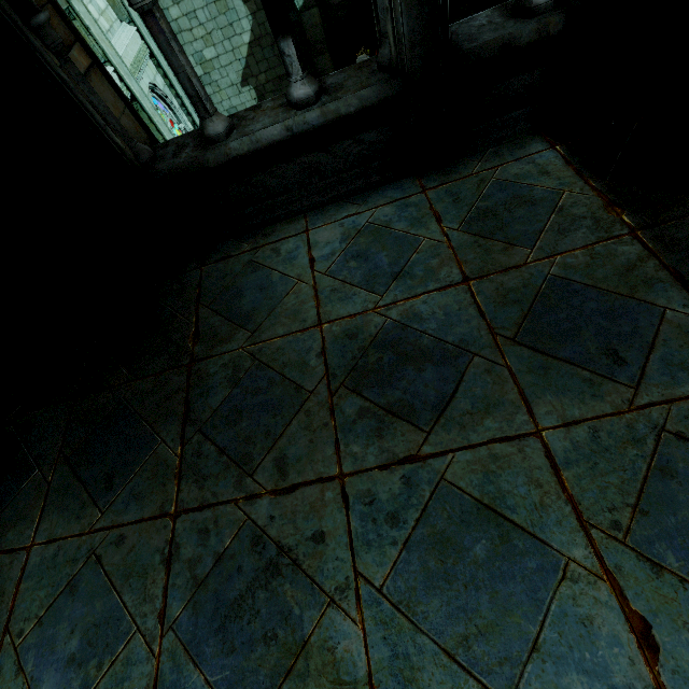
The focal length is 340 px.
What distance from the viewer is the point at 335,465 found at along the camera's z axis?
8.29 feet

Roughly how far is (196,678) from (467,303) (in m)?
3.19

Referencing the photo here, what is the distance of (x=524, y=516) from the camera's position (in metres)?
2.07

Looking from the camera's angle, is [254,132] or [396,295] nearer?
[396,295]

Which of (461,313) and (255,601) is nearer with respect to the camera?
(255,601)

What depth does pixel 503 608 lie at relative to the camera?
1.88 m

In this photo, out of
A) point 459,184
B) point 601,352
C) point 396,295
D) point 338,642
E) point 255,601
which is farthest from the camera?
point 459,184

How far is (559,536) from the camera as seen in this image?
1975 mm

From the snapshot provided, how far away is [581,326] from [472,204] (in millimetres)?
1657

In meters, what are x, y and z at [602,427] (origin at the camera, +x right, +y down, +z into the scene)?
(1.64, 0.53, 2.19)

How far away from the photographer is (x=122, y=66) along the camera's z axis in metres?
8.98

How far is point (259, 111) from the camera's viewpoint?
3.66 meters

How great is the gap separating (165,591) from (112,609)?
423mm

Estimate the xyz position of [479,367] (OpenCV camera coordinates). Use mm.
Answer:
(1021, 175, 2604)

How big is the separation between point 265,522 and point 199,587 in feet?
1.93

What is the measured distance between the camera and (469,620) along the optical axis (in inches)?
74.7

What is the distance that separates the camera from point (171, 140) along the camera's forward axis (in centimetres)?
391

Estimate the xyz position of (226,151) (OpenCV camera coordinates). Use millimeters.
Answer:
(-1194, -1958, 3490)

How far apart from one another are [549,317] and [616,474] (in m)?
1.16

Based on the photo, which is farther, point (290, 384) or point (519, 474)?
point (290, 384)

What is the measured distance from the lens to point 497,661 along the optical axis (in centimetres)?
179

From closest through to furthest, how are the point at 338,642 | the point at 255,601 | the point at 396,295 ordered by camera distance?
the point at 338,642, the point at 255,601, the point at 396,295

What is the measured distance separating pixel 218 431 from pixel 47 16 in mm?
3590
